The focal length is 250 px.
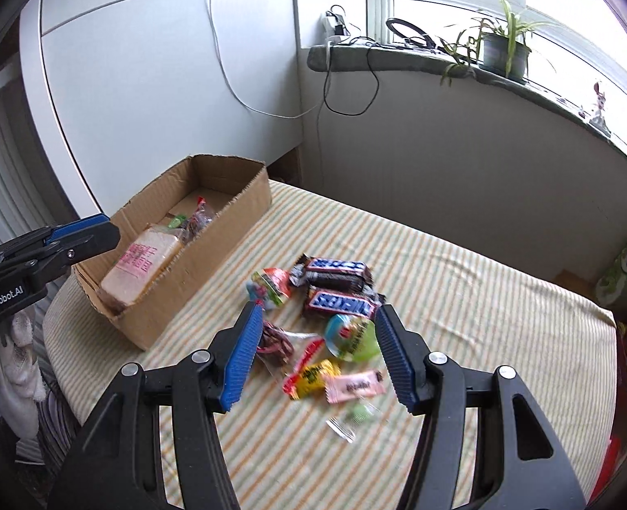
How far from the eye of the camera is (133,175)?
1.161 ft

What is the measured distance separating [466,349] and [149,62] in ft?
1.988

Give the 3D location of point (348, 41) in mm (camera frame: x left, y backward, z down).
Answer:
(-96, -503, -585)

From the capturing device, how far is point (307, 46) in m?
0.546

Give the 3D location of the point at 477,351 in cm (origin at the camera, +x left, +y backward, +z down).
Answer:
(-15.7, -19.1, 9.5)

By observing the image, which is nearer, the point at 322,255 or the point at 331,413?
the point at 331,413

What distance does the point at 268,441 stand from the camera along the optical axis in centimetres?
15.7

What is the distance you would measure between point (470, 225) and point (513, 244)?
0.154m

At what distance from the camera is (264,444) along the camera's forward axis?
0.511ft

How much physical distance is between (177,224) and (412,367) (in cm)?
35.2

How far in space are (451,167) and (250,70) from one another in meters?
0.556

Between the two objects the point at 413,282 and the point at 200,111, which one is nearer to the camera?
the point at 413,282

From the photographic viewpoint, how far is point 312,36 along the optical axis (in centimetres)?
53.9

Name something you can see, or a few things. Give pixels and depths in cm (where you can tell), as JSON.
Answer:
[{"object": "yellow candy", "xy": [315, 376], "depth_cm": 18.8}, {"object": "round green-and-blue pack", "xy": [350, 337], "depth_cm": 20.0}, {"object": "small clear-wrapped sweet", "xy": [356, 415]}, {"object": "striped cloth", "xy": [458, 281], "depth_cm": 24.7}, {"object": "bread packet", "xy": [142, 263], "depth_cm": 22.0}, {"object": "pink candy", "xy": [353, 386], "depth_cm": 18.2}]

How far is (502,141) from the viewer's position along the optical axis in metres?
0.422

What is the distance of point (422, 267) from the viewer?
263mm

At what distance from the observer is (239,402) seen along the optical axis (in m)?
0.179

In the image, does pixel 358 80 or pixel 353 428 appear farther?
pixel 358 80
